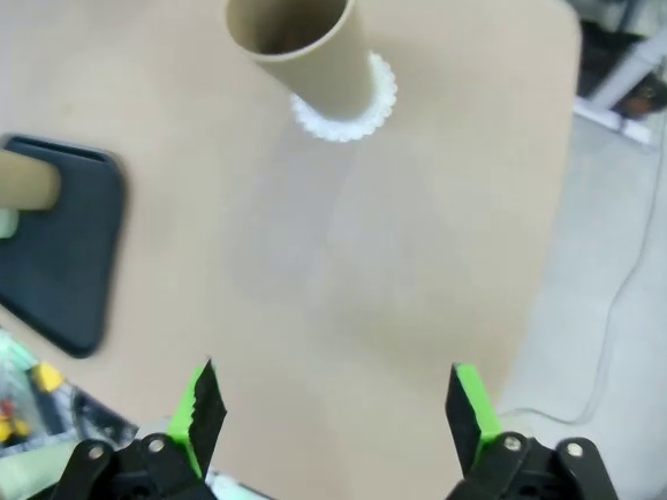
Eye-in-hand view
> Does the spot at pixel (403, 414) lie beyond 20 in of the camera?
No
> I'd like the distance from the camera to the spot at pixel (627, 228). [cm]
Approximately 102.6 cm.
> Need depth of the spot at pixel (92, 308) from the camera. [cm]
Somewhere near 45.0 cm.
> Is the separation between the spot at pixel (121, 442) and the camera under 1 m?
Yes
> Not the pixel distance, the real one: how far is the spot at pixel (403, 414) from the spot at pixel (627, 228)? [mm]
Somewhere around 1066 mm.
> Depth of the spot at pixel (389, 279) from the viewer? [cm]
Approximately 36.7 cm.
